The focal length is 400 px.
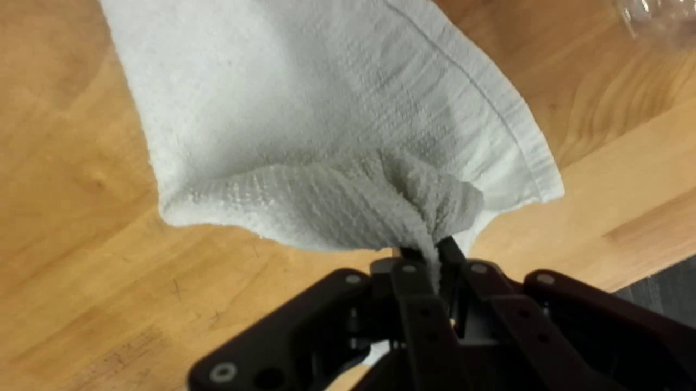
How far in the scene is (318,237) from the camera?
0.158 meters

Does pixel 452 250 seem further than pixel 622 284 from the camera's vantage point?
No

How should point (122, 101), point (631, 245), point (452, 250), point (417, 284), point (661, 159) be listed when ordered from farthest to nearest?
point (631, 245)
point (661, 159)
point (122, 101)
point (452, 250)
point (417, 284)

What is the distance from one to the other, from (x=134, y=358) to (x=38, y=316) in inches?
3.26

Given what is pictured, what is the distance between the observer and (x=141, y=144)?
25.6cm

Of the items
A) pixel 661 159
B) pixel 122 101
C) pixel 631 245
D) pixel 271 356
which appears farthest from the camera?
pixel 631 245

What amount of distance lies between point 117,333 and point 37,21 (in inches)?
9.64

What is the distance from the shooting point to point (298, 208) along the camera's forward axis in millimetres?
158

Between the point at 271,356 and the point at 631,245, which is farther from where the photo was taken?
the point at 631,245

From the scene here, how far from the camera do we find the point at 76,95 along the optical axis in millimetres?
238

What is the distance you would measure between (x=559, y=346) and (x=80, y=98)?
0.272 meters

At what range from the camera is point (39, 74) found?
23.0cm

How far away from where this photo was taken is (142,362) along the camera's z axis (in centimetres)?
35.8

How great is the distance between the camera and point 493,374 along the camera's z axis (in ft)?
0.284

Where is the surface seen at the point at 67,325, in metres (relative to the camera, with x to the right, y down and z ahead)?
(-0.233, 0.105, 0.329)

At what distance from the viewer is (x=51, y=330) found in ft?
1.087

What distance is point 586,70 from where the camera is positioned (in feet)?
0.833

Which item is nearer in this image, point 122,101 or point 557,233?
point 122,101

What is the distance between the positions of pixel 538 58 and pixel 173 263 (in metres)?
0.293

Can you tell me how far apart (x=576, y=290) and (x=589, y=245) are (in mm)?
251

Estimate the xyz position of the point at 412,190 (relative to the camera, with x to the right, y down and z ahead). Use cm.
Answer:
(2.5, -0.3, 15.7)

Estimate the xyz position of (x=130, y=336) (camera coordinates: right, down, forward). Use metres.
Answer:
(-0.187, 0.119, 0.342)

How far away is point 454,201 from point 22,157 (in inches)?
10.64
